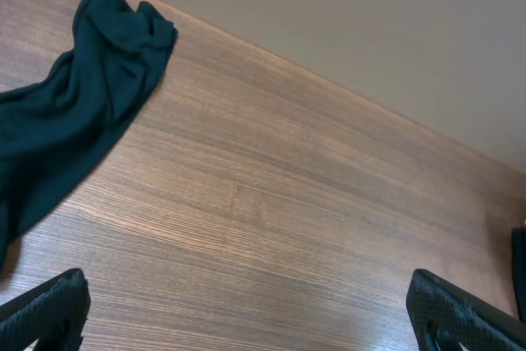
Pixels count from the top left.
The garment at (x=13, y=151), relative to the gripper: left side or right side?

left

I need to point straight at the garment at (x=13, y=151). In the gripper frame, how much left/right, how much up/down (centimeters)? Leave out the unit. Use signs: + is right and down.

[-21.7, 4.5]

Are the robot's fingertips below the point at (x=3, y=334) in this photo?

no

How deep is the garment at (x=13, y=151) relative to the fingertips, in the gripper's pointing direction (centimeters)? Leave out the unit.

20.5

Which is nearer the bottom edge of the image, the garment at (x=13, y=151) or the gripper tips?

the gripper tips

